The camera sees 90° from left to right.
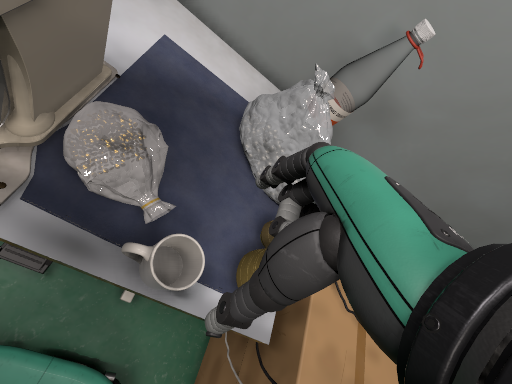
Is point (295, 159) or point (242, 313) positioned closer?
point (242, 313)

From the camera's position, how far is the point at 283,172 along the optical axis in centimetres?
17.3

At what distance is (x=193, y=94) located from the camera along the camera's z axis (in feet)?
2.024

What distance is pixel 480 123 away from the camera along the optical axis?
0.769m

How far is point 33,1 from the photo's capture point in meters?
0.245

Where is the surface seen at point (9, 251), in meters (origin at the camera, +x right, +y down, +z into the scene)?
(-0.839, 0.202, 0.864)

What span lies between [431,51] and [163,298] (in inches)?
33.40

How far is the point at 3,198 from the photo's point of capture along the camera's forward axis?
1.152 ft

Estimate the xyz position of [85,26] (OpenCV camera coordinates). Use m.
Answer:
(-0.233, -0.226, 0.347)

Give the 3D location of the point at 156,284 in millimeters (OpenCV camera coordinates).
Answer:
(-141, 131, 359)

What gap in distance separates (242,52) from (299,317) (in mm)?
843

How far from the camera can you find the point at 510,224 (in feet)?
3.499

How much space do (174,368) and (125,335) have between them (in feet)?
0.814

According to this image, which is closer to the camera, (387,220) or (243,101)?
(387,220)

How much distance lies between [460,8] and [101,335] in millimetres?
1468

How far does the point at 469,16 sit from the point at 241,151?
2.001 feet

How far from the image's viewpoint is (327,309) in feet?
2.659

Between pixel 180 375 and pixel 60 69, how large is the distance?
1.167 m

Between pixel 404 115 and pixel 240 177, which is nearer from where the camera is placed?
pixel 240 177

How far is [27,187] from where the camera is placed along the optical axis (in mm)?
375

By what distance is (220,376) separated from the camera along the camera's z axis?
95.1 centimetres

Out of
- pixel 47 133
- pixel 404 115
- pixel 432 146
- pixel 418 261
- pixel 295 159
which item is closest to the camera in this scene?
pixel 418 261

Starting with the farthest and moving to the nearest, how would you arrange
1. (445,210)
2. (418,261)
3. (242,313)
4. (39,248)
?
(445,210) → (39,248) → (242,313) → (418,261)
